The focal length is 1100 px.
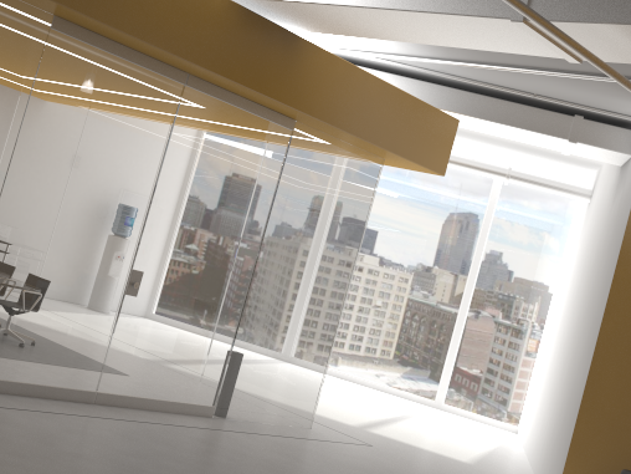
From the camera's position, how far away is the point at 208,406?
11.7 metres

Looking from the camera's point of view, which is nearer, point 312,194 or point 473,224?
point 312,194

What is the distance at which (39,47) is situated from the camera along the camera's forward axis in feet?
29.9

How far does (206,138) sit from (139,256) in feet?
4.50

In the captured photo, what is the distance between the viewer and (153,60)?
10.1 m

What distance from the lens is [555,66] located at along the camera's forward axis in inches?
459

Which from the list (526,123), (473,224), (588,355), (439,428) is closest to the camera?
(588,355)

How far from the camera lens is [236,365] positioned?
11908mm

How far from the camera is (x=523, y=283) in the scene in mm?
20295

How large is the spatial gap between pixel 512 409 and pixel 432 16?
12.5 m

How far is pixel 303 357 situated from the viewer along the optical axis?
12778mm

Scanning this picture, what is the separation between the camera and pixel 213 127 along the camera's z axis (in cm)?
1094

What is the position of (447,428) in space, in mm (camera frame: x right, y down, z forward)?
(2015, 2938, 17628)

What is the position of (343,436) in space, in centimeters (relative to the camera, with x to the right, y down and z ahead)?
(31, 234, 1338)

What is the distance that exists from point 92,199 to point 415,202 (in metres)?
11.4

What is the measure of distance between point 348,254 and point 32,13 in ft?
17.4

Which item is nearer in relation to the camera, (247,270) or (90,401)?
(90,401)

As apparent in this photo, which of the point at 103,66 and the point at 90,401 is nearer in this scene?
the point at 103,66

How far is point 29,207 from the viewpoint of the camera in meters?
9.40

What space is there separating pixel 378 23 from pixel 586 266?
6894mm

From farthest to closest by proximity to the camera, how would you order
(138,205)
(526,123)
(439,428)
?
(439,428)
(526,123)
(138,205)

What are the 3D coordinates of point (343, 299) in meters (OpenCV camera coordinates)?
(0.32, 0.72, 13.14)

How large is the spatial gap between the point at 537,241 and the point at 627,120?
278 inches
